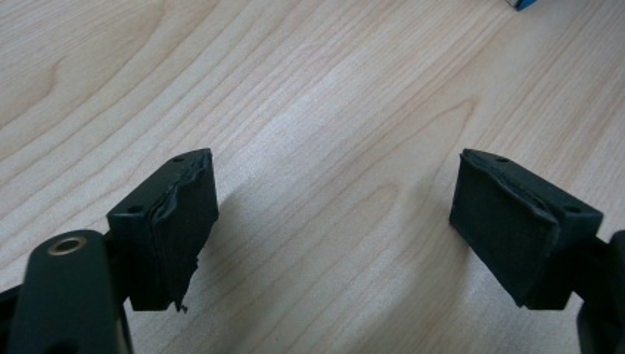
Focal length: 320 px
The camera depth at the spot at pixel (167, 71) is 4.9 in.
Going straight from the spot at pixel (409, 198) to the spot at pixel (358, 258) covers 1.0 in.
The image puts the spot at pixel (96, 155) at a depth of 4.3 in.
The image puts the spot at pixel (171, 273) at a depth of 2.6 in.
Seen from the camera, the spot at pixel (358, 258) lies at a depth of 3.8 in.
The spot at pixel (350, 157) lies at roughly 4.4 in from the camera.
